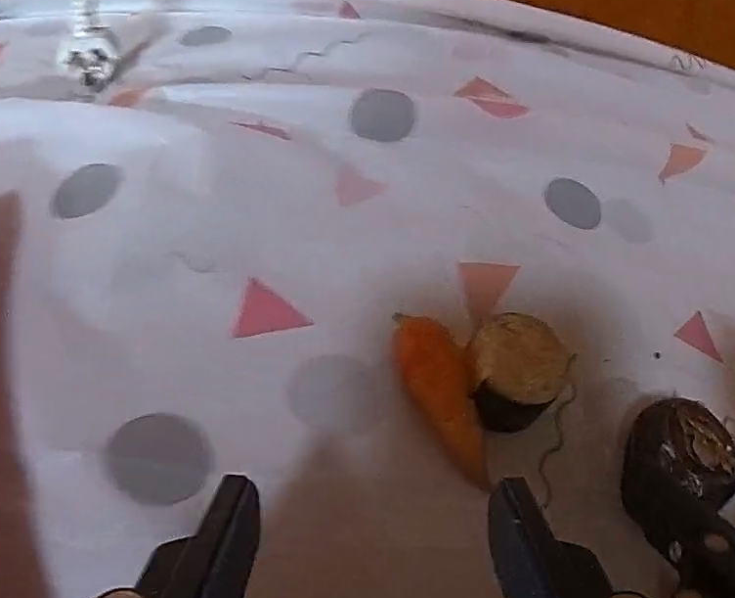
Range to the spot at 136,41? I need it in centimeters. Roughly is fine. I'd estimate 31 cm.
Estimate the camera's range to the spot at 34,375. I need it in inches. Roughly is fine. Depth: 6 in.
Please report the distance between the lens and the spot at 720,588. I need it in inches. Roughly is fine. I'd estimate 4 in.
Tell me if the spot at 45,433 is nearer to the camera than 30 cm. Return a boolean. True
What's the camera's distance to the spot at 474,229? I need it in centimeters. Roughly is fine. 25 cm from the camera.
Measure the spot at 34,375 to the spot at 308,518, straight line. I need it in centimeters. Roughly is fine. I get 9 cm.
